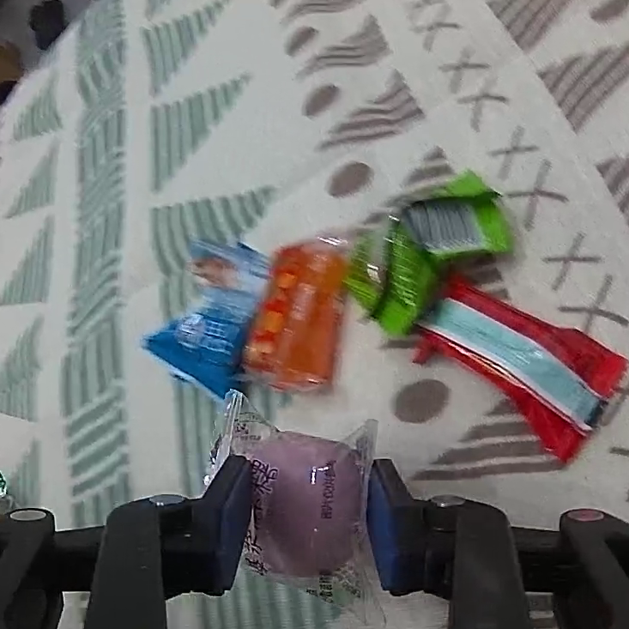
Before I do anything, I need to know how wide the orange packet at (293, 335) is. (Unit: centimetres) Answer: 2.8 centimetres.
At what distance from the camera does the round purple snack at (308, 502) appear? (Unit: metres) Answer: 0.128 metres.
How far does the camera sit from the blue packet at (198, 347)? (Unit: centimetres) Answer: 23.5 centimetres.
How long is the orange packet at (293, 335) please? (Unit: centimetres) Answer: 5.3 centimetres.
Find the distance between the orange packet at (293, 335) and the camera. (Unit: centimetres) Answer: 21.5 centimetres.
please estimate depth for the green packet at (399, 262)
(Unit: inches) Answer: 7.5 inches.
